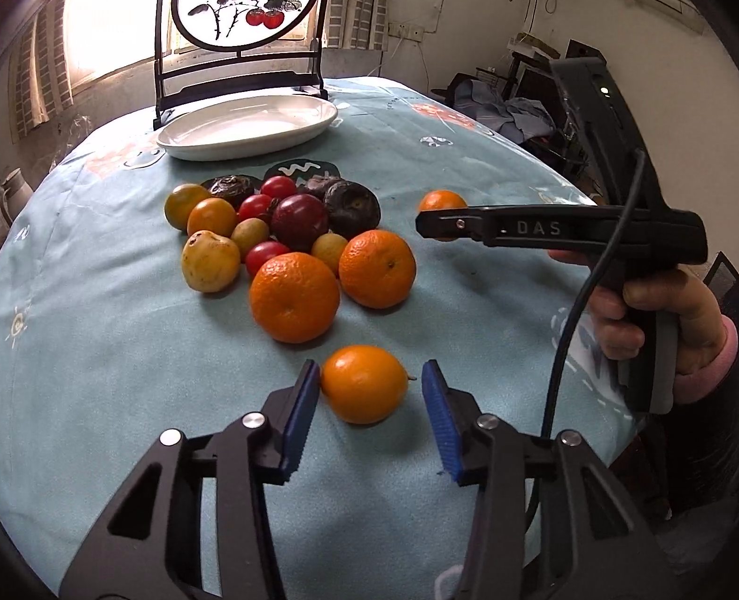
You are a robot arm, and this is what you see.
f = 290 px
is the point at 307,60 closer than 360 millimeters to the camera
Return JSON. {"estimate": false}
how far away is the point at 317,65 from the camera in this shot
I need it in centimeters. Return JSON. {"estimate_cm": 46}
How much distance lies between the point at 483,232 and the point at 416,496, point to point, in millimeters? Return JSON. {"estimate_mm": 123}
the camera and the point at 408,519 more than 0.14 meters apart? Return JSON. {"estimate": false}
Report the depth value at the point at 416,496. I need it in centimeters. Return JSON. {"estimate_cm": 10}
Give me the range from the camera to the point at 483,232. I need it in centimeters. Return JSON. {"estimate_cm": 13}
